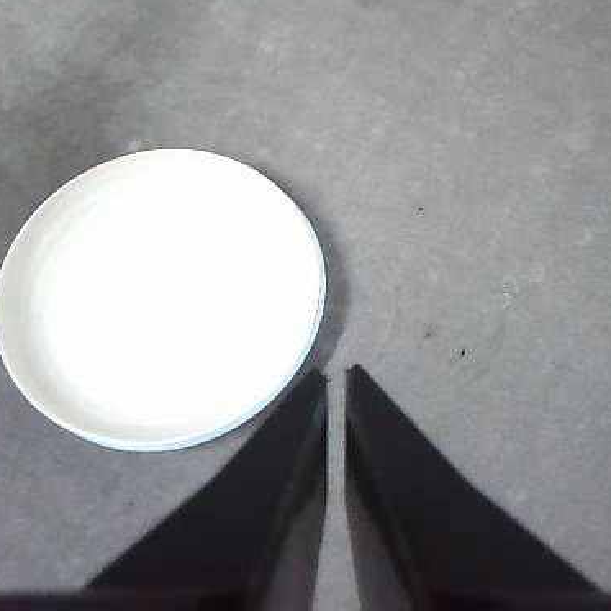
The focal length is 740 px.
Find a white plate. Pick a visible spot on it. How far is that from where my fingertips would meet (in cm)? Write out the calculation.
Where the fingertips would meet: at (338, 392), depth ≈ 12.3 cm
White plate: at (161, 290), depth ≈ 49.3 cm
Forward = object depth − fingertip depth = 49.3 − 12.3 = 37.0 cm
Right of the fingertips ≈ -11.5 cm
Down from the fingertips ≈ 2.1 cm
Total distance = √(forward² + right² + down²) = √(37.0² + (-11.5)² + 2.1²) = 38.8 cm
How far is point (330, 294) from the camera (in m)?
0.491
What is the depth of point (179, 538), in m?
0.074
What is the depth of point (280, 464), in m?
0.089
